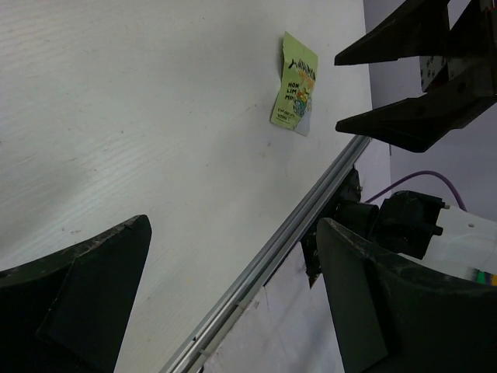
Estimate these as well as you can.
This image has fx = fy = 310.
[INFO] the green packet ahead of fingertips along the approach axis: 0.23 m.
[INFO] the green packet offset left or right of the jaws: Right by 0.06 m.
